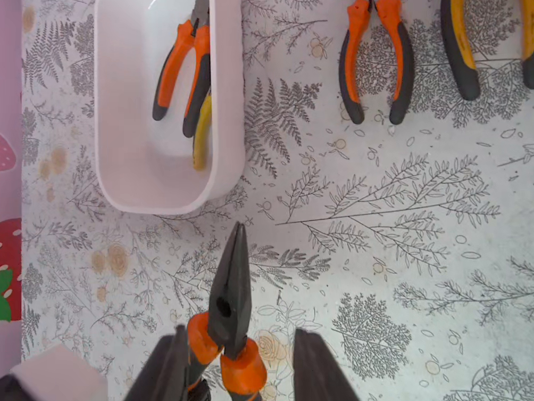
finger-to-orange-and-black pliers at pixel <195, 30> gap (millimeters): 336
the glossy white storage box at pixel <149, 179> forward offset from fingertips along the gripper's axis (millimeters): 292
the glossy white storage box L/R of the jaws: left
